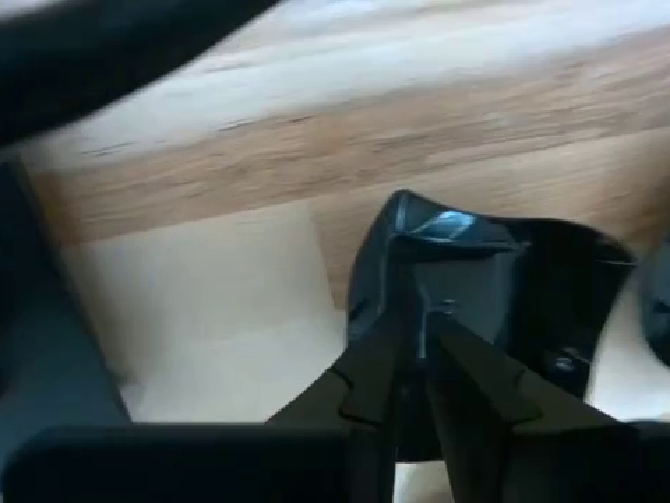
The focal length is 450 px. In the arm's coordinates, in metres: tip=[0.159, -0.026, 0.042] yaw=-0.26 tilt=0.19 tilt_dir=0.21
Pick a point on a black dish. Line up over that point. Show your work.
Black dish: at (492, 302)
Spot straight below the gripper: (395, 301)
Gap right in the image ~ 0.029 m
Gap up in the image ~ -0.001 m
Image right, in the arm's axes = (cos(yaw), sin(yaw)) = (cos(-0.26), sin(-0.26)) = (0.966, -0.257)
Image up, in the arm's axes = (-sin(yaw), cos(yaw)) = (0.257, 0.966)
Move = gap right * image right + gap up * image up = 0.029 * (0.966, -0.257) + (-0.001) * (0.257, 0.966) = (0.028, -0.008) m
New position = tip + move = (0.159, -0.026) + (0.028, -0.008) = (0.187, -0.034) m
Distance to move = sqrt(0.028**2 + (-0.008)**2) = 0.029 m
Lined up already (within 0.02 m)? 0.029 >= 0.02, so no
